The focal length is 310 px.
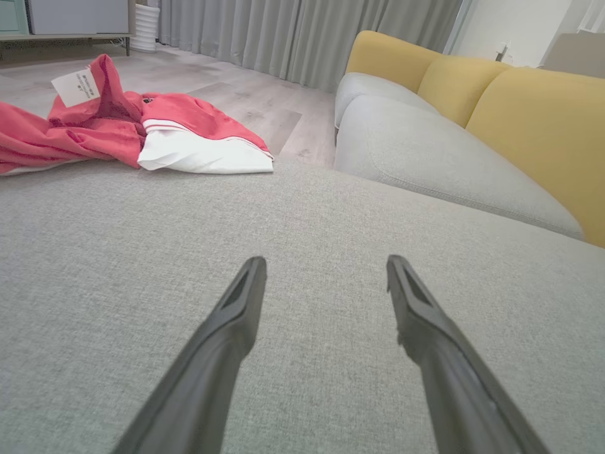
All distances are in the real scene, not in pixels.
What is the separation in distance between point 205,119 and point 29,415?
0.33 metres

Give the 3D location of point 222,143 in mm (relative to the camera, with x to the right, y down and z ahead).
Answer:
(-91, -96, 364)

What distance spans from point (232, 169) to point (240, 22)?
3.72 m

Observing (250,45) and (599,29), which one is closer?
(599,29)

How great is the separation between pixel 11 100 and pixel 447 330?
184.0 cm

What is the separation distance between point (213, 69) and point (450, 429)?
342.6 centimetres

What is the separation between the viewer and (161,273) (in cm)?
20.7

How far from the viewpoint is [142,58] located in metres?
2.62

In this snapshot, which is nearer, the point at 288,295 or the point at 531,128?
the point at 288,295

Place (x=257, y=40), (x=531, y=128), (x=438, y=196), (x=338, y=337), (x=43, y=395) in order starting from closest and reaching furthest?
(x=43, y=395), (x=338, y=337), (x=438, y=196), (x=531, y=128), (x=257, y=40)

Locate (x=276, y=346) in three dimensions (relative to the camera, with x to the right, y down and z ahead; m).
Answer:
(-0.015, 0.071, 0.180)

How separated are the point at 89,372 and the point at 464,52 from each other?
10.752ft

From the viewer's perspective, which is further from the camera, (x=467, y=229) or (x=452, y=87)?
(x=452, y=87)

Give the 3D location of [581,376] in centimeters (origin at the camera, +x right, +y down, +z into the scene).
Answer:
(20.7, 11.0, 20.1)

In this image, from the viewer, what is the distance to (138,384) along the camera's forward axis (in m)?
0.15

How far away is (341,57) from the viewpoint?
11.080 ft

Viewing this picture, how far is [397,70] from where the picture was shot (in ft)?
8.36

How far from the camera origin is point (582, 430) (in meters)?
0.17

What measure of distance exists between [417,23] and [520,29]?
1.60 meters

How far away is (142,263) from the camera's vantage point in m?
0.21

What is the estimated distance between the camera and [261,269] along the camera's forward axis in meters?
0.10

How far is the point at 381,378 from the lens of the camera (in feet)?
0.57

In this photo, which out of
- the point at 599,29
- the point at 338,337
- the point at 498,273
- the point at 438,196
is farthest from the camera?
the point at 599,29
